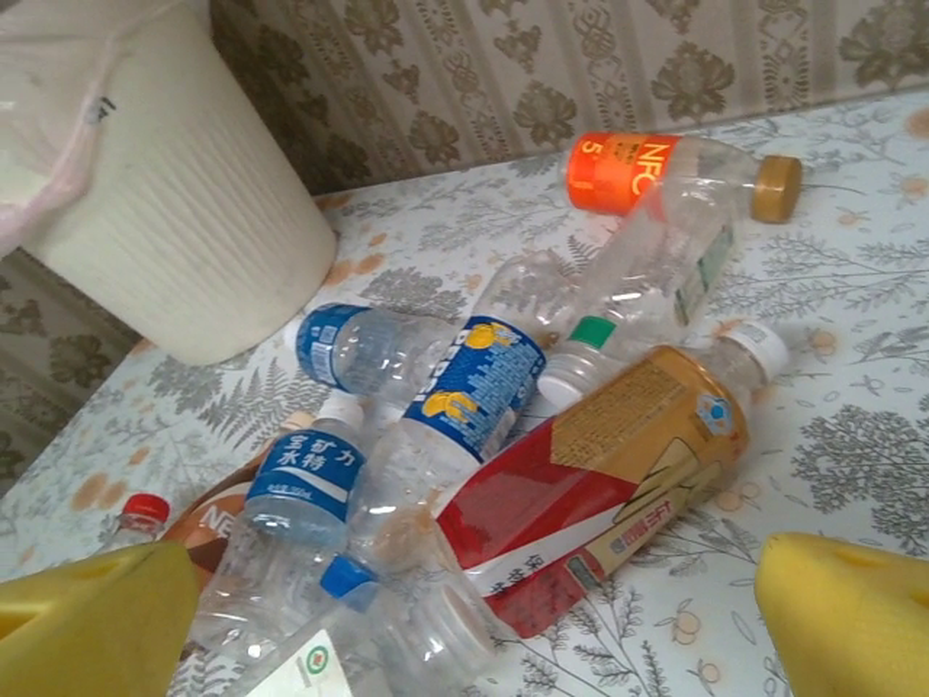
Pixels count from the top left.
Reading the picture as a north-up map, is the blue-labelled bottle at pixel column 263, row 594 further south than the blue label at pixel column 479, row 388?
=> yes
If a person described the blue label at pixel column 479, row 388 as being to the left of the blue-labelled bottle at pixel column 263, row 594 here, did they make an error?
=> yes
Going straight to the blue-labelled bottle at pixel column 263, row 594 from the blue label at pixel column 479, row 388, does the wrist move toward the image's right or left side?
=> left
